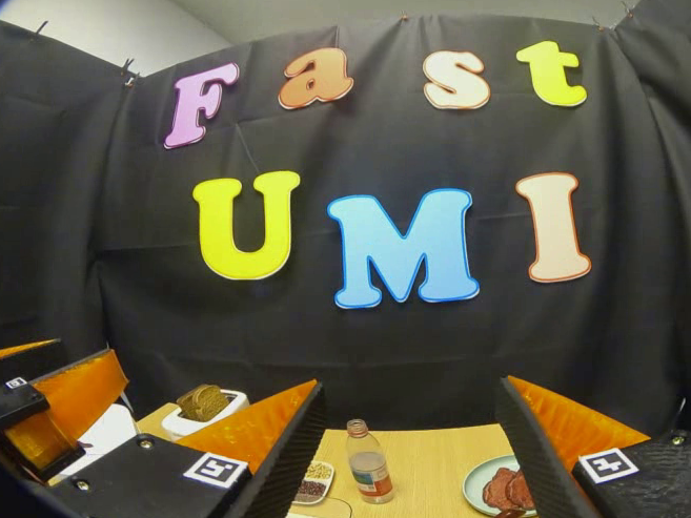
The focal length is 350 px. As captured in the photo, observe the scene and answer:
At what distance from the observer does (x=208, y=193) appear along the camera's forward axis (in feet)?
2.918

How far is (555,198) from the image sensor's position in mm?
715

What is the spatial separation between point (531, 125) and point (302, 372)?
0.970 m

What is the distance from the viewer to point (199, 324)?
90.3cm

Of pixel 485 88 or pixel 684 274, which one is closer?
pixel 684 274

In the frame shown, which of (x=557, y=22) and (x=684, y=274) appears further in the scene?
(x=557, y=22)

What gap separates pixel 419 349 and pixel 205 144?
87.8 centimetres

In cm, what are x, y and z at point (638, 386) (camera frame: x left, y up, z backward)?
(-74.5, -41.0, -58.4)

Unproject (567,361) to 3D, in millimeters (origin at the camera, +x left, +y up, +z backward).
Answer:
(-551, -315, -698)

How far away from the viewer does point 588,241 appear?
694 mm

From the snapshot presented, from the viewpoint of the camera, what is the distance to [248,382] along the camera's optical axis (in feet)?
2.902

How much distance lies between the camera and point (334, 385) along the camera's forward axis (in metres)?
0.840

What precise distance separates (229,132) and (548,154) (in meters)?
0.891

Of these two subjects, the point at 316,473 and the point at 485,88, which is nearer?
the point at 316,473

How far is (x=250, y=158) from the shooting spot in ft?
2.874

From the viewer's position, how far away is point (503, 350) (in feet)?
2.442

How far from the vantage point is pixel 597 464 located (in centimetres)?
5.5

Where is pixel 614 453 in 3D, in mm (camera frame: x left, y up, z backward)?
(-70, -65, -57)

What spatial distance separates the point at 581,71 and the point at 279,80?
36.68 inches

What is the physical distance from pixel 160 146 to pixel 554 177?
1.170m

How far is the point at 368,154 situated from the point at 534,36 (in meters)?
0.741
